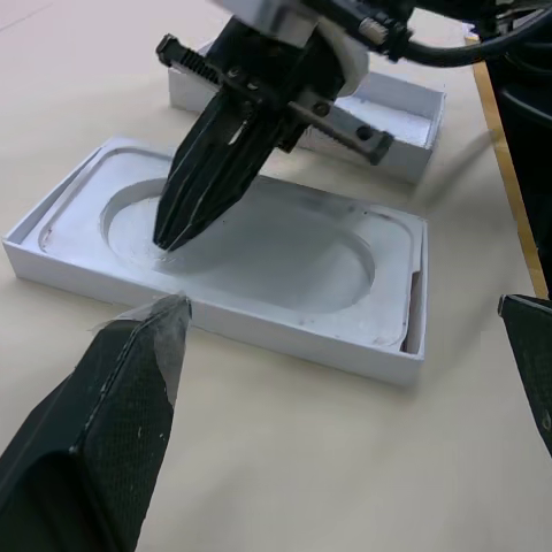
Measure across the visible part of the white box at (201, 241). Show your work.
True size ~ 16.6 cm
Edge pixels: (45, 197), (427, 306)
Size in the image = sqrt((427 - 45)**2 + (306 - 197)**2) = 397 px
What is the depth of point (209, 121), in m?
0.18
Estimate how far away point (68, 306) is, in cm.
17.3
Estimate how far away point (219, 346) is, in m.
0.17
